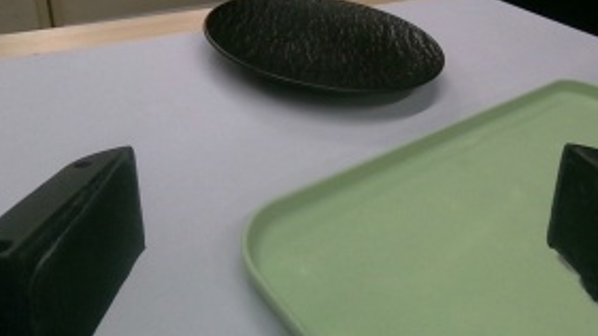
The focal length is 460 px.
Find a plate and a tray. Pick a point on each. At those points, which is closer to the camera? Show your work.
Plate: pixel (328, 45), depth ≈ 42.8 cm
Tray: pixel (413, 279), depth ≈ 21.6 cm
Comparison: 21.6 < 42.8
Closer to the camera: tray
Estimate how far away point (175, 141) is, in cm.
28.7
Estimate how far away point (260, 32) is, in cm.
42.3
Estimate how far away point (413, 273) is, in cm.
22.0
